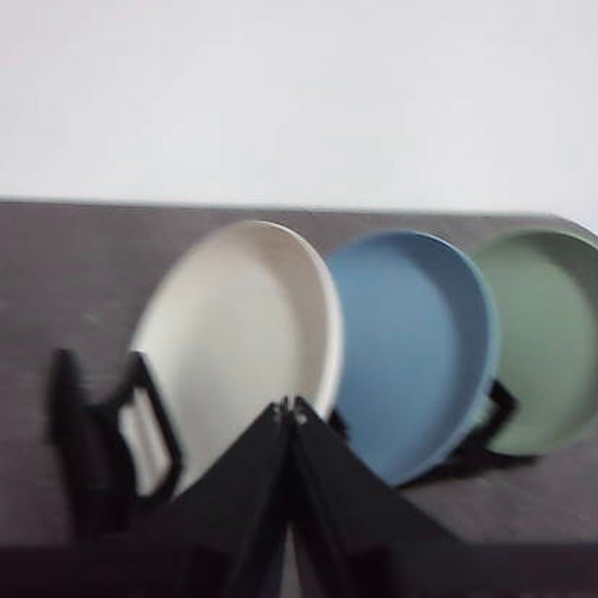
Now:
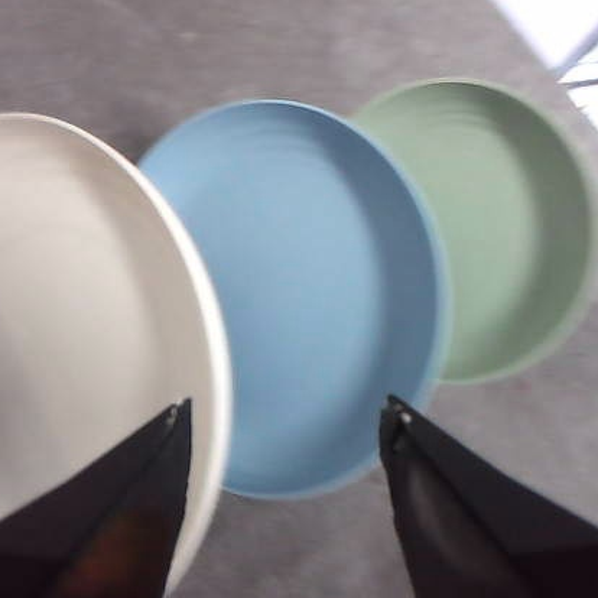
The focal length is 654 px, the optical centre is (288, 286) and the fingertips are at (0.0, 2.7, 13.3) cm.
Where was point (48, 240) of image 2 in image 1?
[246, 300]
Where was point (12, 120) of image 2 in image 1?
[237, 229]
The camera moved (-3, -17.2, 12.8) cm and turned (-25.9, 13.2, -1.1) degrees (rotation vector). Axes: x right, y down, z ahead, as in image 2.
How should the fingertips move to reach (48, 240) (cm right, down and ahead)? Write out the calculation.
Same point in image 1: (246, 300)
Lens distortion: small
Corrected for the turn = (246, 300) rotated by (25.9, -13.2, 1.1) degrees = (77, -25)
Disparity in y = -25 - 240 = -265 px
Pixels from centre = -25 - 286 = -311 px
Depth = (focal length × move down - pixels from centre × move ahead) / disparity = (654 × (-17.2) - (-311) × 12.8) / (-265) = (-11248.8 - (-3980.8)) / (-265) = -7268 / (-265) = 27.4 cm
Right of the camera = (x - centre x) × depth / focal length = (48 - 288) × 27.4 / 654 = -10.1 cm
Down from the camera = (y - centre y) × depth / focal length = (240 - 286) × 27.4 / 654 = -1.9 cm
From the fingertips = (right, down, depth) - fingertips = (-10.1, -1.9, 27.4) - (0.0, 2.7, 13.3) = (-10.1, -4.6, 14.1) cm
Between the fingers? no
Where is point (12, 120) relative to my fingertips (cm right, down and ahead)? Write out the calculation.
Same point in image 1: (237, 229)
Lens distortion: small
Corrected for the turn = (237, 229) rotated by (25.9, -13.2, 1.1) degrees = (59, -122)
Disparity in y = -122 - 120 = -242 px
Pixels from centre = -122 - 286 = -408 px
Depth = (focal length × move down - pixels from centre × move ahead) / disparity = (654 × (-17.2) - (-408) × 12.8) / (-242) = (-11248.8 - (-5222.4)) / (-242) = -6026.4 / (-242) = 24.9 cm
Right of the camera = (x - centre x) × depth / focal length = (12 - 288) × 24.9 / 654 = -10.5 cm
Down from the camera = (y - centre y) × depth / focal length = (120 - 286) × 24.9 / 654 = -6.3 cm
From the fingertips = (right, down, depth) - fingertips = (-10.5, -6.3, 24.9) - (0.0, 2.7, 13.3) = (-10.5, -9.0, 11.6) cm
Between the fingers? no
